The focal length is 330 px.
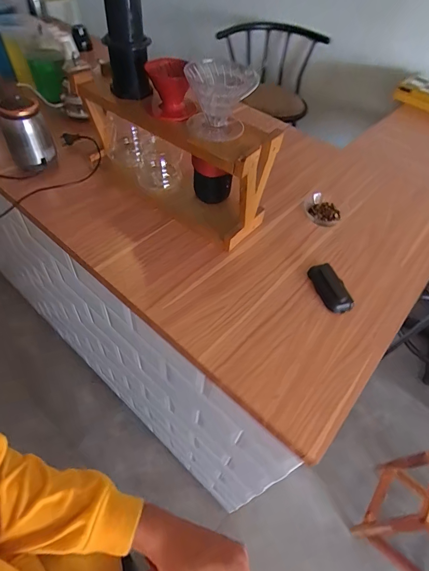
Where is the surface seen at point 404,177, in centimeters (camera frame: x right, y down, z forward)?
(52.2, -29.7, 91.7)

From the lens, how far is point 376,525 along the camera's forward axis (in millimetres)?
1085

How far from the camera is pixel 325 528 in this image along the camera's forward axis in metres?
1.216

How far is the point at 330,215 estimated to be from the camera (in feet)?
2.490

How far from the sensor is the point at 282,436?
1.556ft

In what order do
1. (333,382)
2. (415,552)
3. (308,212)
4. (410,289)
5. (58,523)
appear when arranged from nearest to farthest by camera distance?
(58,523), (333,382), (410,289), (308,212), (415,552)

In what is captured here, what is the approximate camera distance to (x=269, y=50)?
1579 millimetres

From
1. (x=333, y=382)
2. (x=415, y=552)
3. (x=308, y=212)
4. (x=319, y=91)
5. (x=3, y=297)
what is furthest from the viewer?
(x=3, y=297)

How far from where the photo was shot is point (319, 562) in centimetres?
118.1

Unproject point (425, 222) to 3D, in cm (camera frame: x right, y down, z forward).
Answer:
(49.8, -14.9, 78.7)

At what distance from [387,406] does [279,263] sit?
1216mm

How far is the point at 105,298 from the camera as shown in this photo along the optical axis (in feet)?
2.278

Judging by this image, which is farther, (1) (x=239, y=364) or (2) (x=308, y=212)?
(2) (x=308, y=212)

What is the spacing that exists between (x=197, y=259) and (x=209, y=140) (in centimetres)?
22.4

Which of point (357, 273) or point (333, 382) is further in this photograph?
point (357, 273)

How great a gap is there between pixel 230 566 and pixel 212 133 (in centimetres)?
59.6

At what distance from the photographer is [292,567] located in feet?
3.715

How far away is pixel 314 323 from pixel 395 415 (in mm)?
1223

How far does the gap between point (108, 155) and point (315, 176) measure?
52.0cm

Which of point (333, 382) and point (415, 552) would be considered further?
point (415, 552)

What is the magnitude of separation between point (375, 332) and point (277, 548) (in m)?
1.041

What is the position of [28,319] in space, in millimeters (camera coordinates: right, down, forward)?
(-947, 176, 1700)

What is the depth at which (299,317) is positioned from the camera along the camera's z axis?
1.968 feet
